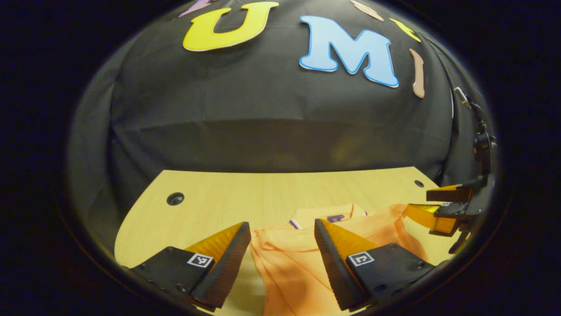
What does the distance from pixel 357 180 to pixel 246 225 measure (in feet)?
1.375

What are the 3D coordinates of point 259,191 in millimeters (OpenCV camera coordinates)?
(-56, 104, 383)

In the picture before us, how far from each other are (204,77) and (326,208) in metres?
0.540

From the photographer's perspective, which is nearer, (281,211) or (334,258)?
(334,258)

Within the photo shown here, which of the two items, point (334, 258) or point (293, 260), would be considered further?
point (293, 260)

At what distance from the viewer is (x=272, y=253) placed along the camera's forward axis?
21.2 centimetres

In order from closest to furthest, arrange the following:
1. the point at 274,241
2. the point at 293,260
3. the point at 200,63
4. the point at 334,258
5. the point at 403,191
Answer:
the point at 334,258 → the point at 293,260 → the point at 274,241 → the point at 200,63 → the point at 403,191

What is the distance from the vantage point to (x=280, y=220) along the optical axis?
29.4 centimetres

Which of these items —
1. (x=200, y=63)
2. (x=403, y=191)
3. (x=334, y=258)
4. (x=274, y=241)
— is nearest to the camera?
(x=334, y=258)

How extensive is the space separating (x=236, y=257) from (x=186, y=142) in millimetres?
460

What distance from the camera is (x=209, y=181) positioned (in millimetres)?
406

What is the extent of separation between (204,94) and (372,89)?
0.524m

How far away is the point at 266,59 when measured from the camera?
316 millimetres

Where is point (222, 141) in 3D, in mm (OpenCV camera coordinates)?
(-182, -60, 421)

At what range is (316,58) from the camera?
315 mm

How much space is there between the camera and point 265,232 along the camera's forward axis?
0.258m

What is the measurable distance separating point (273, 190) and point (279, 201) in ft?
0.152

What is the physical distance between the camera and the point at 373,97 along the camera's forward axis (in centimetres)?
35.9

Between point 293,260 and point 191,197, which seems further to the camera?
point 191,197

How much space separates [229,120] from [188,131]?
0.512 feet

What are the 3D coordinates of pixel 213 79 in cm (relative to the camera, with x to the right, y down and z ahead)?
(-19.5, -26.2, 33.0)

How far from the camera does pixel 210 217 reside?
0.283 meters

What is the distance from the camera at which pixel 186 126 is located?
1.282 feet
